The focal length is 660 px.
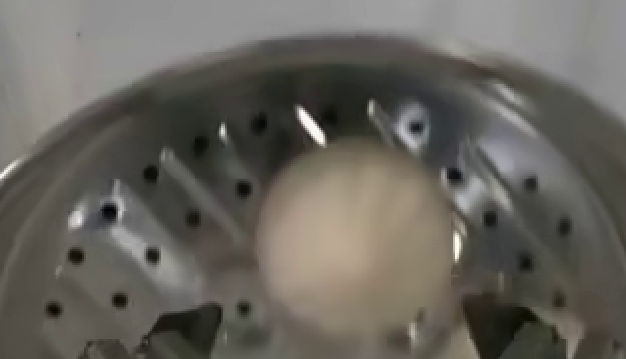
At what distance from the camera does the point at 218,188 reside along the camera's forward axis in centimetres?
26.4

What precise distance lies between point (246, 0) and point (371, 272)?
0.735ft

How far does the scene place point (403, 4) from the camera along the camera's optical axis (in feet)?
1.305

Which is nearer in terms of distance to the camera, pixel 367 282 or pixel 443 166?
pixel 367 282

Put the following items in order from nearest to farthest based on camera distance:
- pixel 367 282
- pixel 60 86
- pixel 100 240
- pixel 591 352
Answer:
pixel 591 352 → pixel 367 282 → pixel 100 240 → pixel 60 86

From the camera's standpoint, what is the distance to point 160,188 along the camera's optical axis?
0.860 feet

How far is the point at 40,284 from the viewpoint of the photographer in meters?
0.266

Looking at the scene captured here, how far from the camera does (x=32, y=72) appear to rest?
392 millimetres

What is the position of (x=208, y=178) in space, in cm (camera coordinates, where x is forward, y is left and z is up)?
(26.3, 4.2, 0.0)

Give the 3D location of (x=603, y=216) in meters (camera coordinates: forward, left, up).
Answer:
(0.270, -0.121, -0.015)

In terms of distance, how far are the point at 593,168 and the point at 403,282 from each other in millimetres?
91

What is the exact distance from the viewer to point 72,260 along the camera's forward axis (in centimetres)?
26.8

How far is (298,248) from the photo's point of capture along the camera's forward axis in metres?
0.228

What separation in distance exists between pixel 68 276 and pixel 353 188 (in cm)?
12.5

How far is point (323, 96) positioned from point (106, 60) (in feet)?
0.622

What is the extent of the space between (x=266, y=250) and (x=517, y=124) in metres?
0.112

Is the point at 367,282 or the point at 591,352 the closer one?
the point at 591,352

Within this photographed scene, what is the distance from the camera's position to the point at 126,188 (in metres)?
0.261

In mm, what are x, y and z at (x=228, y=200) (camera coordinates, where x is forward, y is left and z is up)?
(265, 34, -8)

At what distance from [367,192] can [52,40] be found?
0.251m

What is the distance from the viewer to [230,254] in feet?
0.886

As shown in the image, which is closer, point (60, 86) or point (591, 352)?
point (591, 352)

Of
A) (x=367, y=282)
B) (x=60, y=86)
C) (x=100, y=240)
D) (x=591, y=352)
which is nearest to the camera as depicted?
(x=591, y=352)
